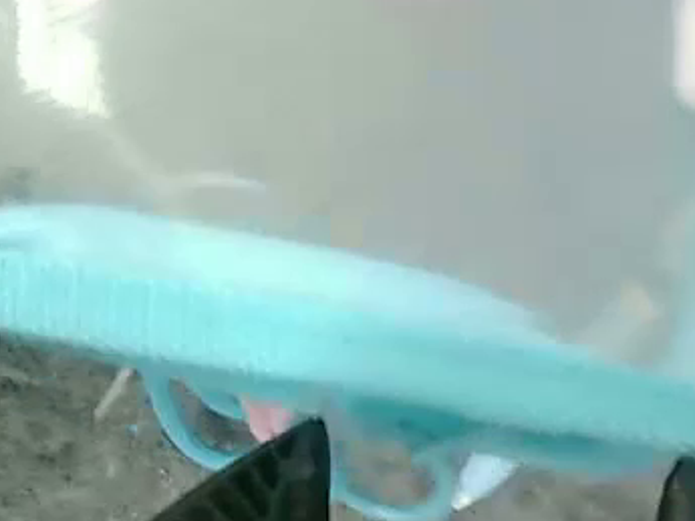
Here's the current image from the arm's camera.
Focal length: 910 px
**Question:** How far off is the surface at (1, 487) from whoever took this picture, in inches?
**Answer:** 9.6 inches

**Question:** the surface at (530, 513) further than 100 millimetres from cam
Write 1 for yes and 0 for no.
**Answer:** 1

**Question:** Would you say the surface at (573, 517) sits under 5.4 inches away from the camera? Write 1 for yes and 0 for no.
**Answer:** 0

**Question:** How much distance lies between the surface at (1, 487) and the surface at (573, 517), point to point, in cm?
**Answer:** 15.1 centimetres

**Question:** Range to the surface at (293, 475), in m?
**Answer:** 0.114 metres

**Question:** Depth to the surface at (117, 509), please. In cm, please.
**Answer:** 24.2 centimetres

